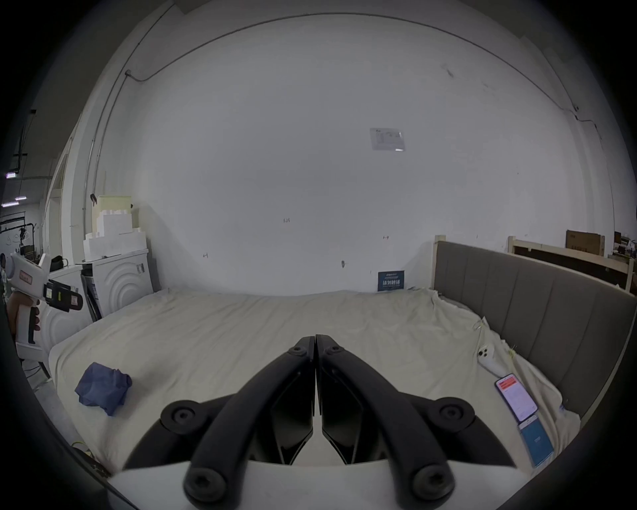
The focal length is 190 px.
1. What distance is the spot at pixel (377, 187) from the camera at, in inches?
around 42.1 in
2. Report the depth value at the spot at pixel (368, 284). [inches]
around 45.8 in
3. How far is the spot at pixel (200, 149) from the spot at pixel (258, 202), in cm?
around 68.5 cm
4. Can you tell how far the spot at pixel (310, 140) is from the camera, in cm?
around 104.7 cm
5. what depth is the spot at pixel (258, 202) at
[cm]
around 113.2 cm
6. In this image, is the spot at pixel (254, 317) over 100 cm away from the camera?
no
